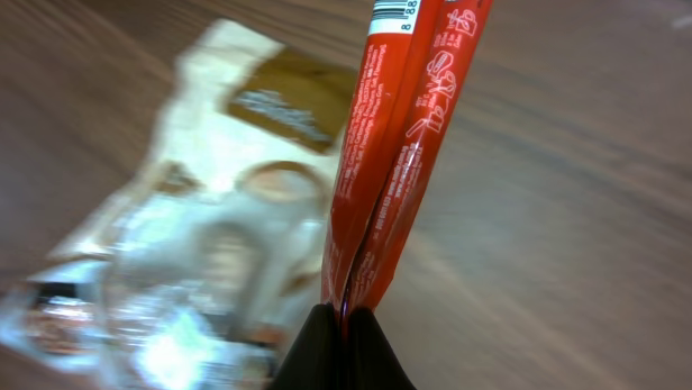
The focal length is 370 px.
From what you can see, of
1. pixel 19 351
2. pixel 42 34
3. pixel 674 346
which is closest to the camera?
pixel 674 346

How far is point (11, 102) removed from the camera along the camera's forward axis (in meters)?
0.248

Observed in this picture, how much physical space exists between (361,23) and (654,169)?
192 mm

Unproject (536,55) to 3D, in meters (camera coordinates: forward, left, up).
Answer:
(0.217, -0.115, 0.084)

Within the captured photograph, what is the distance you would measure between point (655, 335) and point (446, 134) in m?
0.153

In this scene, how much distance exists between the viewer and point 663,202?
19.9 centimetres

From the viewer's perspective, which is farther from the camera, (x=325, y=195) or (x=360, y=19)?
(x=360, y=19)

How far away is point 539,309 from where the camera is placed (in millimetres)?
198

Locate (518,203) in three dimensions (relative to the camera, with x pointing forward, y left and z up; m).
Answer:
(0.206, -0.098, -0.005)

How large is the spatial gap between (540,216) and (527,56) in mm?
96

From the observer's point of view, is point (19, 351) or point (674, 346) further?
point (19, 351)

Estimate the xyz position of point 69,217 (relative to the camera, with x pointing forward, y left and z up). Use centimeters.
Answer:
(23.3, 17.8, -1.4)

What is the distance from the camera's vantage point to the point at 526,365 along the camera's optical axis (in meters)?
0.195

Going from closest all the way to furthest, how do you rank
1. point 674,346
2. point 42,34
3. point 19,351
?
point 674,346 < point 19,351 < point 42,34

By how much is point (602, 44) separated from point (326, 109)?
0.170m

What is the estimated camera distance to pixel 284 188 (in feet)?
0.674

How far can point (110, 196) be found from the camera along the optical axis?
0.232 metres

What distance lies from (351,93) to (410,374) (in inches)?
6.51

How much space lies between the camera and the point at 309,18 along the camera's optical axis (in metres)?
0.236

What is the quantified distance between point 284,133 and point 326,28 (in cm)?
7.9

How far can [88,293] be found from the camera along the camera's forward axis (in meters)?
0.196

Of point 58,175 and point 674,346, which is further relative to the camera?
point 58,175

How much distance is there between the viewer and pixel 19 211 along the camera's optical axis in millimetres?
237
